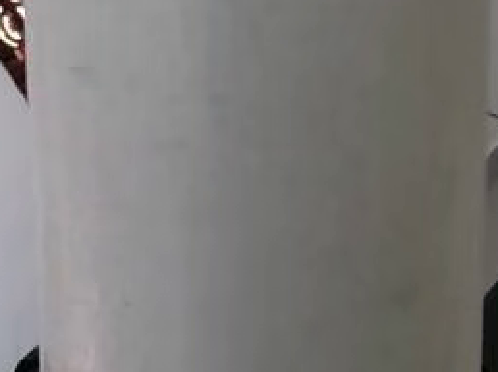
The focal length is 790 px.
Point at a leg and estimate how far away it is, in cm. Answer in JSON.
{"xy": [263, 301], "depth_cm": 5.3}
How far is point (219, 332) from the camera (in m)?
0.05
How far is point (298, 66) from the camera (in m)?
0.05
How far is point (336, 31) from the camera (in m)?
0.05
